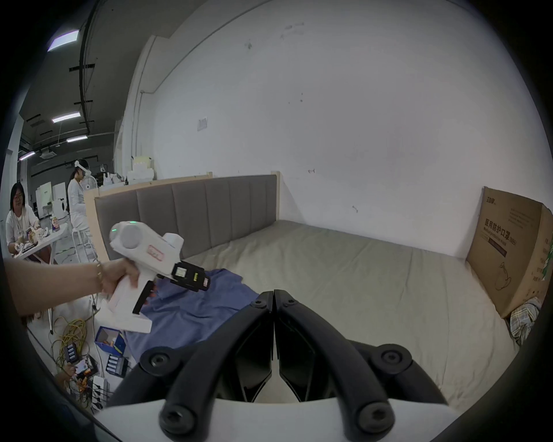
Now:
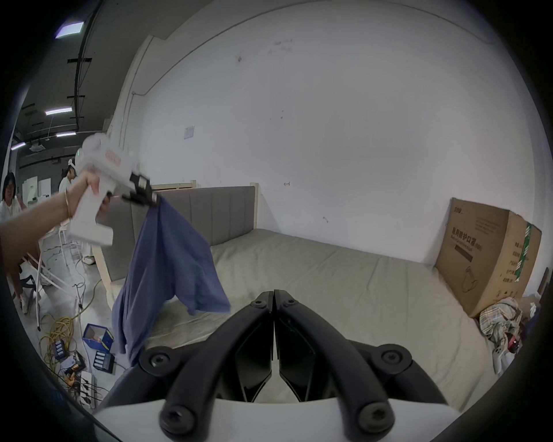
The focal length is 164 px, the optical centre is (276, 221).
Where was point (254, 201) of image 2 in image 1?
[276, 190]
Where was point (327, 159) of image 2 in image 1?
[355, 143]
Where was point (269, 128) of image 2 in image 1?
[288, 112]
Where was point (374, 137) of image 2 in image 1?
[403, 119]
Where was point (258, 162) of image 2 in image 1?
[278, 149]
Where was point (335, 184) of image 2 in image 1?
[365, 170]
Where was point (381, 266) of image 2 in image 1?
[416, 261]
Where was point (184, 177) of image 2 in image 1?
[199, 169]
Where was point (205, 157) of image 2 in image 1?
[221, 147]
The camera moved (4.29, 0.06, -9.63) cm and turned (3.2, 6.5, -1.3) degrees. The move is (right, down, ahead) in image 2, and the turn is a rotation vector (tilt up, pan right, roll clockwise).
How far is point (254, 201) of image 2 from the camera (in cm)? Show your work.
In image 1: (276, 190)
Lens distortion: small
Without the rotation = (276, 190) rotated by (-3.2, -6.5, 1.3) degrees = (258, 199)
Disparity in x = 258 - 254 = 4 px, too small to triangulate
Estimated depth ≈ 130.8 cm
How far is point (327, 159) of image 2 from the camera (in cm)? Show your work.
In image 1: (355, 143)
Lens distortion: too large to triangulate
Estimated depth ≈ 104.5 cm
